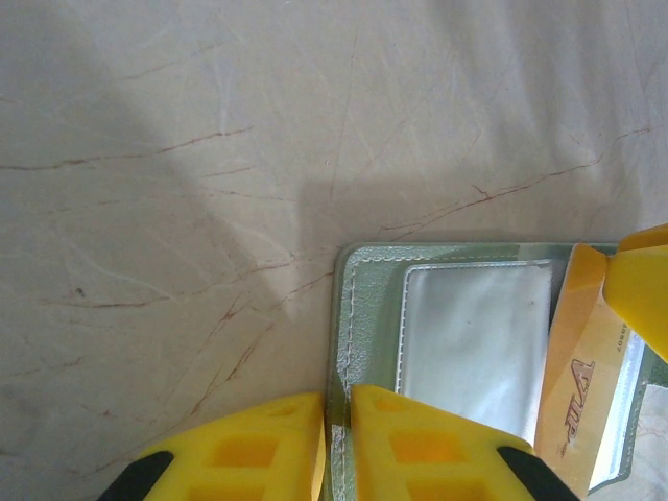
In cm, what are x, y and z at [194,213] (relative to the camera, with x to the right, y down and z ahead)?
(-2.3, -0.7, 7.1)

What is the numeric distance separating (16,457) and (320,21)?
3.55 inches

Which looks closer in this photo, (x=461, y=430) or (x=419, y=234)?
(x=461, y=430)

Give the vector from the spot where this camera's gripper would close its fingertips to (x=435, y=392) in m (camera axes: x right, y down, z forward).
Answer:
(0.027, 0.002, 0.014)

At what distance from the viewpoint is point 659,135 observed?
161 mm

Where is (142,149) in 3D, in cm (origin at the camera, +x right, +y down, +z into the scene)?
(-3.0, -1.6, 6.5)

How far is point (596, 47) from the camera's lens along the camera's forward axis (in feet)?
0.422

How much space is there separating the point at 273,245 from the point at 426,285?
4.1 cm

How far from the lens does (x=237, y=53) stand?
0.070m

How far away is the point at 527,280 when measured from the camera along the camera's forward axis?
0.120m

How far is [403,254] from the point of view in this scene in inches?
3.77

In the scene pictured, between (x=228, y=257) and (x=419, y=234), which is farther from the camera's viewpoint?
(x=419, y=234)

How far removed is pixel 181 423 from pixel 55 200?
1.74 inches

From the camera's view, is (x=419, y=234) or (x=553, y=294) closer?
(x=419, y=234)

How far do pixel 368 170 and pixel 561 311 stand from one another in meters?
0.080

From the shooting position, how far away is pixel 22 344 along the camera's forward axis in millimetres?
60

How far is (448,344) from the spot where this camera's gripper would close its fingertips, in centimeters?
3.5

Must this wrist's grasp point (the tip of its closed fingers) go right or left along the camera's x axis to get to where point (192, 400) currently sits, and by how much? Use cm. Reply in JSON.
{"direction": "left", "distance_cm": 2.6}

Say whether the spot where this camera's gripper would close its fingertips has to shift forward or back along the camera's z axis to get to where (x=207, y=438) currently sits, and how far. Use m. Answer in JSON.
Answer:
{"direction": "back", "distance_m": 0.026}

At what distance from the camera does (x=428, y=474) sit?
0.187ft

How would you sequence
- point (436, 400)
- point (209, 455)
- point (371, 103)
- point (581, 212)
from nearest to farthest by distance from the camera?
point (209, 455) → point (371, 103) → point (436, 400) → point (581, 212)

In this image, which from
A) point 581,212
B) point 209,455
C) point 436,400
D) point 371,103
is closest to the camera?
point 209,455

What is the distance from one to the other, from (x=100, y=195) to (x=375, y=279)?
57 mm

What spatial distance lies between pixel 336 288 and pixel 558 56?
9.8 cm

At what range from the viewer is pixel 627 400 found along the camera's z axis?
0.168 m

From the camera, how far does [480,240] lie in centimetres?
11.3

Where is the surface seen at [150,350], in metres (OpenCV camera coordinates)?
(-0.031, 0.017, 0.070)
